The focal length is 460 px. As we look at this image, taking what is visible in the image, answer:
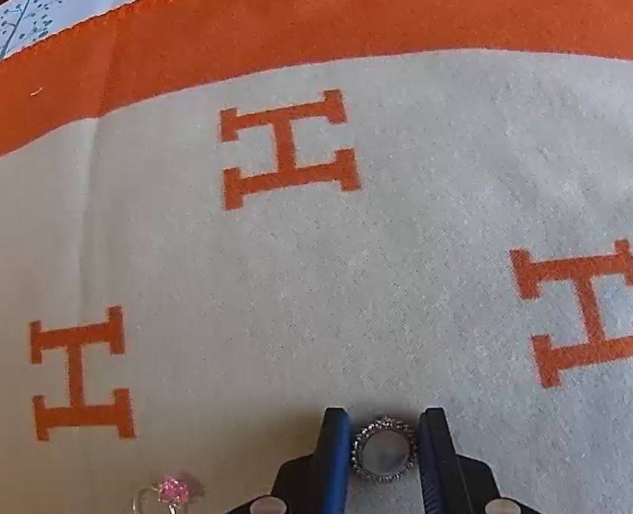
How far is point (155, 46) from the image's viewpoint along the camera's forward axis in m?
0.186

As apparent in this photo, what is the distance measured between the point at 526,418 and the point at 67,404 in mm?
152

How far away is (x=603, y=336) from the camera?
0.121 metres

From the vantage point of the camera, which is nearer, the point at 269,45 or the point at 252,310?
the point at 252,310

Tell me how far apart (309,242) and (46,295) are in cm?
10.3

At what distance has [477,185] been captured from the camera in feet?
0.470

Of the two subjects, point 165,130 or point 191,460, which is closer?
point 191,460

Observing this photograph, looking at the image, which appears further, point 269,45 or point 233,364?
point 269,45

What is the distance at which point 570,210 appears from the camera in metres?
0.136

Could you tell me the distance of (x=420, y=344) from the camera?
0.129 metres

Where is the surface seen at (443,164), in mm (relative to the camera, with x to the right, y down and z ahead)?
(42, -32, 147)

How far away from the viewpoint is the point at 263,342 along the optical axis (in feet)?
0.445

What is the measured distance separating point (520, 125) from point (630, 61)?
0.254 ft

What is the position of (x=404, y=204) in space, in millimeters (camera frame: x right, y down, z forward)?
(28, -17, 144)

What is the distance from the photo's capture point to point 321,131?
157 mm

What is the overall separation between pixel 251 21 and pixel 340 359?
149 mm

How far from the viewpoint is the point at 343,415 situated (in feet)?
0.374
